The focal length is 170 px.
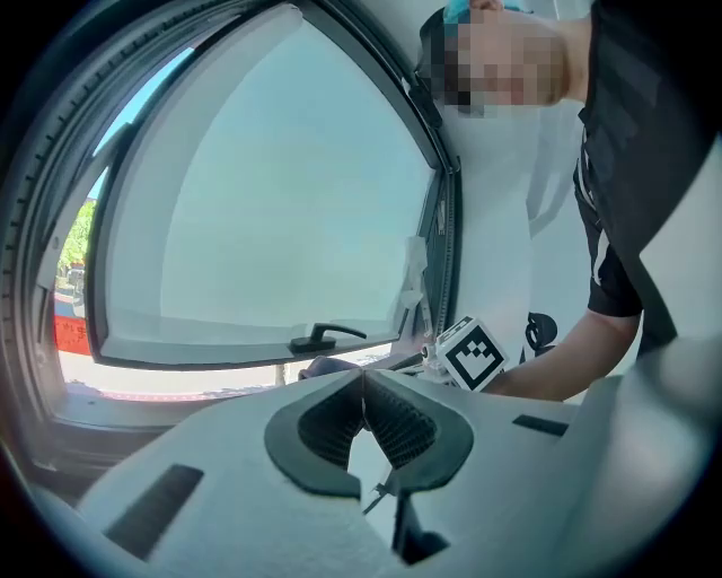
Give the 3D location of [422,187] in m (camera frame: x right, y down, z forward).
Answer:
(0.257, -0.413, 0.627)

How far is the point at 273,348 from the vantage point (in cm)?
31.0

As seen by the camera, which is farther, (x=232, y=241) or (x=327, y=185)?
(x=327, y=185)

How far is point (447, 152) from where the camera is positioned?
54.1 centimetres

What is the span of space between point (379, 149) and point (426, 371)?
552 mm

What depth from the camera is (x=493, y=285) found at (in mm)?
518

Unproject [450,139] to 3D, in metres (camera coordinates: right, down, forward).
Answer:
(0.381, -0.627, 0.536)

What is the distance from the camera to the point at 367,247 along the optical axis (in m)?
0.47

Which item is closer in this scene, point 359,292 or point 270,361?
point 270,361

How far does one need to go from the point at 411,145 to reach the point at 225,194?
630 millimetres

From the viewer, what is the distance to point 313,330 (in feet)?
1.22

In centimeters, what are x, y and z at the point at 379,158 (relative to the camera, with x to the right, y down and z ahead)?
(5.5, -37.1, 42.1)

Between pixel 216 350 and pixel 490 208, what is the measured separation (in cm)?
91.9

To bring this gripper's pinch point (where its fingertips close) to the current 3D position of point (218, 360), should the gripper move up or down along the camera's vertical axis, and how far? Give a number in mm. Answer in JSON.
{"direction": "down", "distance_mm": 65}

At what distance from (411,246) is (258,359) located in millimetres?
586

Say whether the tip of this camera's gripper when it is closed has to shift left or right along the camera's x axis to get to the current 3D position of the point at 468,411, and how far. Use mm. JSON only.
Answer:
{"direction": "right", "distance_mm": 37}

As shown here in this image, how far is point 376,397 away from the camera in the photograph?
3.46 inches

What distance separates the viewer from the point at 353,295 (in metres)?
0.48

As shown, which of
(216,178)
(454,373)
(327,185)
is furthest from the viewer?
(327,185)

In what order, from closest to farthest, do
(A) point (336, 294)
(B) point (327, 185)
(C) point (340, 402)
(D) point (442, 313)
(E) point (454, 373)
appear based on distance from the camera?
1. (C) point (340, 402)
2. (E) point (454, 373)
3. (B) point (327, 185)
4. (A) point (336, 294)
5. (D) point (442, 313)

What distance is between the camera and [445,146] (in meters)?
0.51

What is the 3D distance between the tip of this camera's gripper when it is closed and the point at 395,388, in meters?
0.03

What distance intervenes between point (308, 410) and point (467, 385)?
0.17m

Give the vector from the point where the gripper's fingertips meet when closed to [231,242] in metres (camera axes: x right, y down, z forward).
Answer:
(-0.217, -0.127, 0.124)

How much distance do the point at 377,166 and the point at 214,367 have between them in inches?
23.21

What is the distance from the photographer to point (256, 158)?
8.69 inches

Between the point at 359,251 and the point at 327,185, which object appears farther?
the point at 359,251
